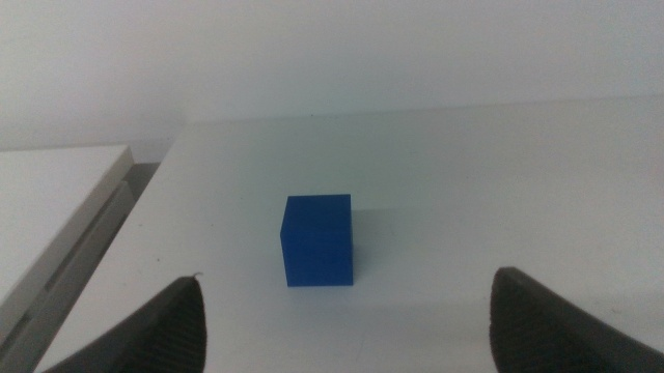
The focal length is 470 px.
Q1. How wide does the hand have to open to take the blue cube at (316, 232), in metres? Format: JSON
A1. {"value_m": 0.05}

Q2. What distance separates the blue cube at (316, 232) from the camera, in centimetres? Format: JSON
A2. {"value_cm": 33}

